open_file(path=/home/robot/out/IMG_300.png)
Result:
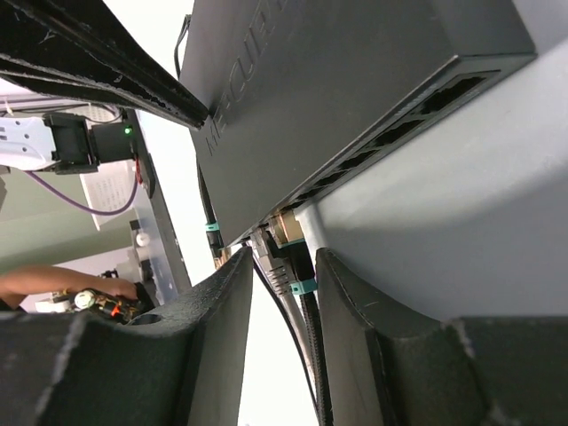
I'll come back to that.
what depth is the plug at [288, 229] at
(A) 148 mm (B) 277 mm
A
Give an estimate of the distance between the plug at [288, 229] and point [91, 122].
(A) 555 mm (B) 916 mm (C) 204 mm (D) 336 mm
A
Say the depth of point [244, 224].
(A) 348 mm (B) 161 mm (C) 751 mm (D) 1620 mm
B
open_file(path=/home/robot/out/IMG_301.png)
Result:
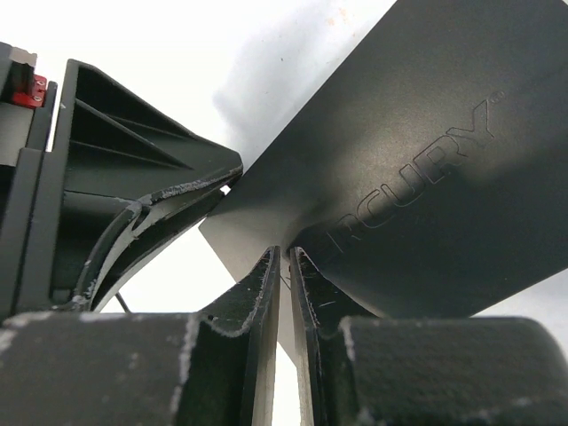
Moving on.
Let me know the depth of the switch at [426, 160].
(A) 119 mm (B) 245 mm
A
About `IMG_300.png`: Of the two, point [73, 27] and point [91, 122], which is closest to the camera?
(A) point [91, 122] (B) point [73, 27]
B
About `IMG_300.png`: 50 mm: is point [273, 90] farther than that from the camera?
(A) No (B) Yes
B
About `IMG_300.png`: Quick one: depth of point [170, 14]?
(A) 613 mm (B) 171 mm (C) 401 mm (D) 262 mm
D
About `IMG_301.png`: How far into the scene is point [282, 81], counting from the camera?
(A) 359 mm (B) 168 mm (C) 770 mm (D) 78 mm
B
